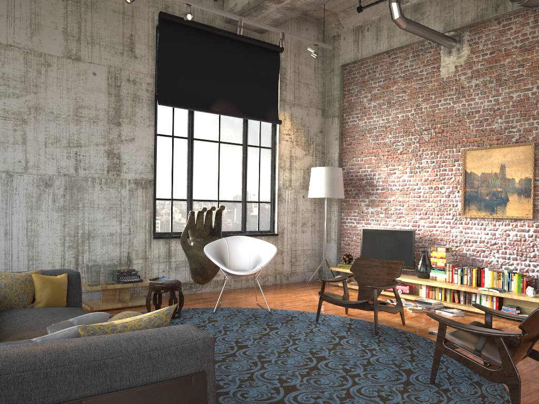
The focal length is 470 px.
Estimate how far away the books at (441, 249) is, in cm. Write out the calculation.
Edge pixels: (430, 248), (452, 249)
Real size ~ 34.2 cm
Apparent size = sqrt((452 - 430)**2 + (249 - 248)**2) = 22 px
Distance from the camera = focal length * real size / apparent size = 470 * 34.2 / 22 = 730.6 cm
